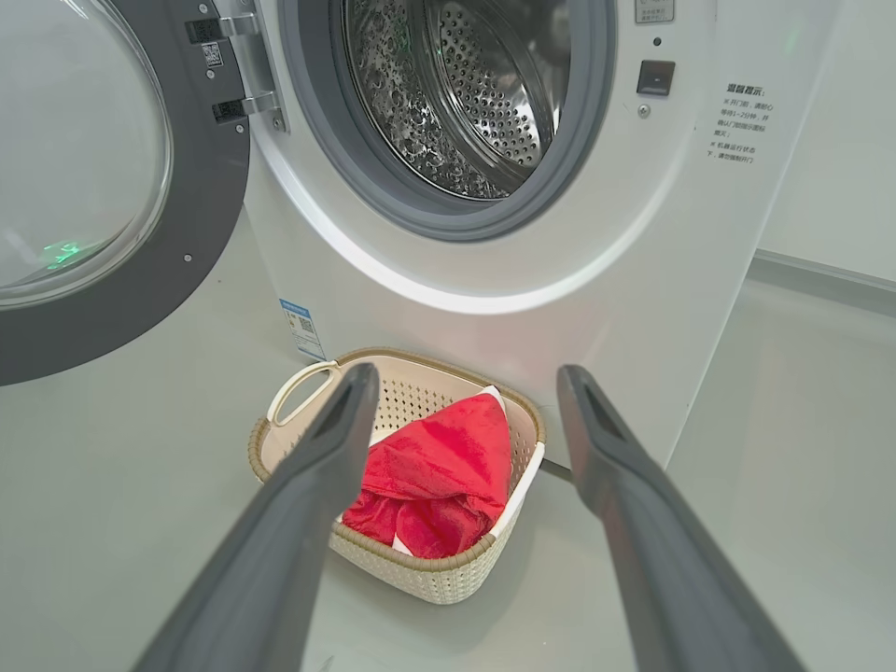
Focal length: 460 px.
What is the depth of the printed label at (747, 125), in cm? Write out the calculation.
True span ~ 2.9 cm
Endpoints: (718, 118), (766, 130)
Span in pixels = sqrt((766 - 718)**2 + (130 - 118)**2) = 49 px
Distance from the camera = focal length * true span / span in pixels = 460 * 2.9 / 49 = 27.2 cm
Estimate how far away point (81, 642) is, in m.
0.448
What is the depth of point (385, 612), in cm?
46.3
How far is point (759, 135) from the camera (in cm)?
27.1
